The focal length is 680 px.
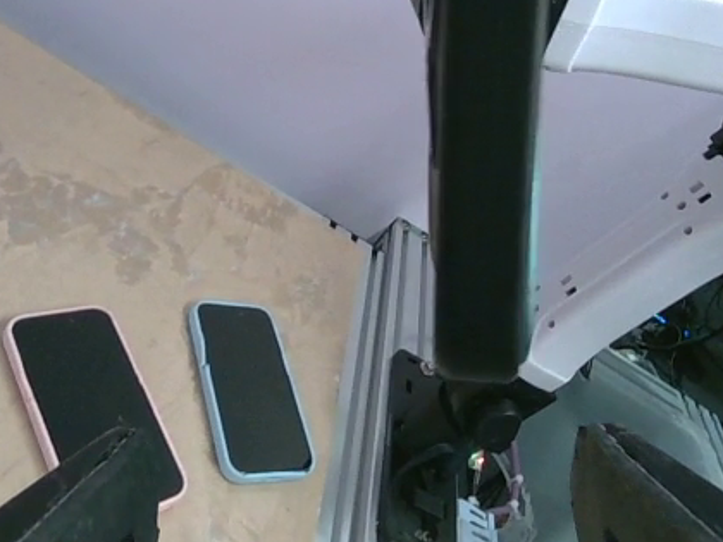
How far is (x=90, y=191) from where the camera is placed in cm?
56.5

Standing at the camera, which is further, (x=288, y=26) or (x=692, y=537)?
(x=288, y=26)

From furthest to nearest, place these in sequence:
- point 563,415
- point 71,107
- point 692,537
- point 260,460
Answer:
point 563,415, point 71,107, point 260,460, point 692,537

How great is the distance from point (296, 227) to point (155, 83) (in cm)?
23.2

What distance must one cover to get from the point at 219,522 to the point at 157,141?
0.381 m

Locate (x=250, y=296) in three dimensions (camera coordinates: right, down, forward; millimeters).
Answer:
(-99, 22, 601)

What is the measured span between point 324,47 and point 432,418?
39.9 cm

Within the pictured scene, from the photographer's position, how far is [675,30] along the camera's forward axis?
30.9cm

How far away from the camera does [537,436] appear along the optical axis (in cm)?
72.6

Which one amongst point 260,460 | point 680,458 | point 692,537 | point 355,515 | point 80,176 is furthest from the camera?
point 680,458

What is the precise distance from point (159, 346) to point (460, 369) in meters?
0.447

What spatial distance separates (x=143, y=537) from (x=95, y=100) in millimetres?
633

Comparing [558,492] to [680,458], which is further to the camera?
[680,458]

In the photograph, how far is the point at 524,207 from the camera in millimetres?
84

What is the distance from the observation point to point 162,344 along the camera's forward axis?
0.510 meters

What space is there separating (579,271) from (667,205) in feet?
0.238

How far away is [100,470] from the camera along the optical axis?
3.12 inches

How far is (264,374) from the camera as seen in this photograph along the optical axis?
53.5 cm

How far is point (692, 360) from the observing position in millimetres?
2645

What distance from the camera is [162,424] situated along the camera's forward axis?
45.5cm

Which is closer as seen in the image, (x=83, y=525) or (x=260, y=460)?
(x=83, y=525)

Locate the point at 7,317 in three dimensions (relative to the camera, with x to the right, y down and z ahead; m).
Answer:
(-0.236, 0.031, 0.447)

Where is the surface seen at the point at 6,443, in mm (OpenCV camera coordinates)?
(-209, 101, 398)
